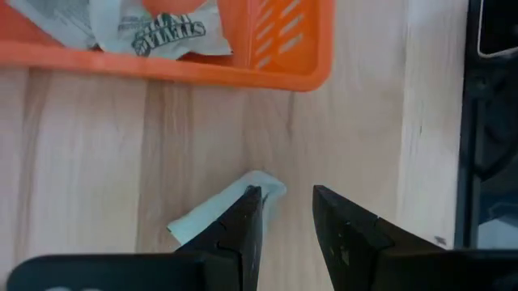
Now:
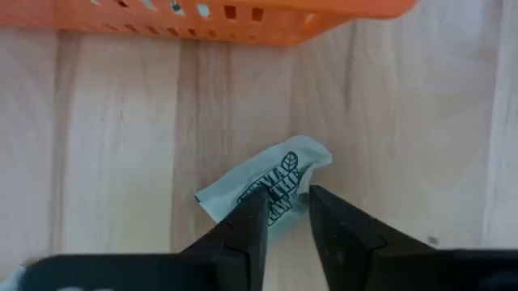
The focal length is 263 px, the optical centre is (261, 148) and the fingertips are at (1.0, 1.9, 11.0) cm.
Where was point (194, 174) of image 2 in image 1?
[158, 198]
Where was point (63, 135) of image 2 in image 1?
[31, 159]
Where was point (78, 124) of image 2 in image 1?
[46, 149]
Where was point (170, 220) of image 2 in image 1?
[135, 241]
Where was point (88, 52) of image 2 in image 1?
[58, 85]
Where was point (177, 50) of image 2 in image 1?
[144, 88]
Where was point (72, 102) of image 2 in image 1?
[41, 130]
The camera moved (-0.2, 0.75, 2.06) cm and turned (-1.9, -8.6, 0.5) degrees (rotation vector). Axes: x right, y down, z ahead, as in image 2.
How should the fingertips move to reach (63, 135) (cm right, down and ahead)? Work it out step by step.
Same point in image 1: (31, 159)
Lens distortion: small
With the camera's turn undone = (31, 159) rotated by (1.9, 8.6, -0.5) degrees = (93, 151)
Parallax in x = 93 - 63 = 30 px
Pixels from centre = 93 - 261 = -168 px
Depth = (focal length * move right - pixels from centre * move ahead) / parallax = (263 * (-0.2) - (-168) * 2.06) / 30 = (-52.6 - (-346.08)) / 30 = 293.48 / 30 = 9.8 cm
Right of the camera = (x - centre x) * depth / focal length = (63 - 261) * 9.8 / 263 = -7.4 cm
Down from the camera = (y - centre y) * depth / focal length = (135 - 148) * 9.8 / 263 = -0.5 cm
From the fingertips = (right, down, depth) - fingertips = (-7.4, -0.5, 9.8) - (1.0, 1.9, 11.0) = (-8.4, -2.4, -1.2) cm
Between the fingers? no
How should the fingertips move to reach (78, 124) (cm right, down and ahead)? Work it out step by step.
Same point in image 1: (46, 149)
Lens distortion: small
With the camera's turn undone = (46, 149) rotated by (1.9, 8.6, -0.5) degrees = (105, 142)
Parallax in x = 105 - 78 = 27 px
Pixels from centre = 105 - 261 = -156 px
Depth = (focal length * move right - pixels from centre * move ahead) / parallax = (263 * (-0.2) - (-156) * 2.06) / 27 = (-52.6 - (-321.36)) / 27 = 268.76 / 27 = 10.0 cm
Right of the camera = (x - centre x) * depth / focal length = (78 - 261) * 10.0 / 263 = -7.0 cm
Down from the camera = (y - centre y) * depth / focal length = (124 - 148) * 10.0 / 263 = -0.9 cm
From the fingertips = (right, down, depth) - fingertips = (-7.0, -0.9, 10.0) - (1.0, 1.9, 11.0) = (-8.0, -2.8, -1.0) cm
Between the fingers? no
